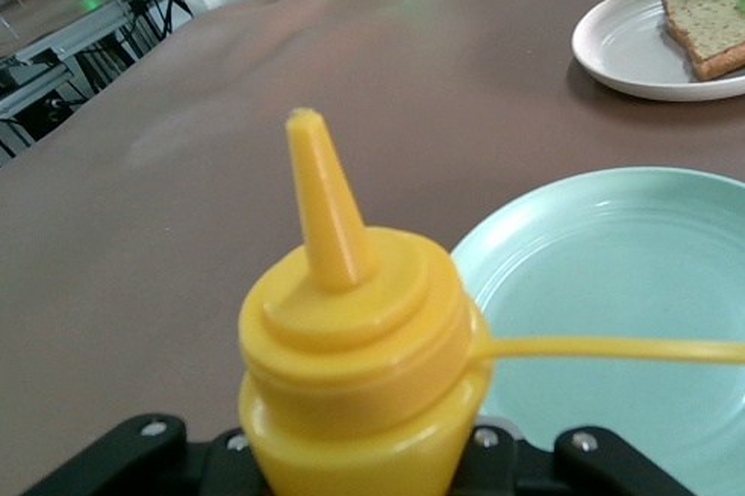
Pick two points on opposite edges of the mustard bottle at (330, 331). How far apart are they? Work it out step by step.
Real span ≈ 4.7 cm
Endpoints: (241, 310), (490, 371)
Span in the image = √((490 − 241)² + (371 − 310)²) = 256 px
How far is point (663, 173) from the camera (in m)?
0.329
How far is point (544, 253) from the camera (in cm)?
33.3
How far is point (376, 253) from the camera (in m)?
0.103
